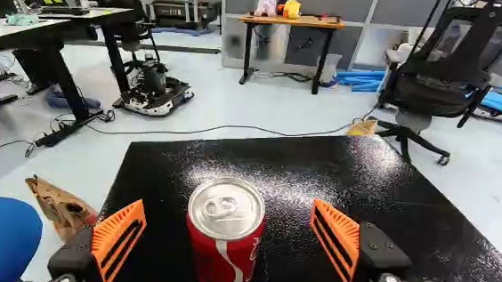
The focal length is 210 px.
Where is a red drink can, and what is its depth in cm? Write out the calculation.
Pixel: (226, 207)
Endpoints: (190, 237), (260, 237)
Size in pixels = 260 - 190 = 70 px
Physical size ≈ 4.9 cm
Distance = focal length · physical size / size in pixels = 210 · 4.9 / 70 = 14.7 cm
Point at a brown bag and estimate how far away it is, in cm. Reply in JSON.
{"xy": [69, 213], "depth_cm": 83.4}
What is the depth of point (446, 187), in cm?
142.7
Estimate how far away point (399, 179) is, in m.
0.317
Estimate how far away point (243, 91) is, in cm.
251.1
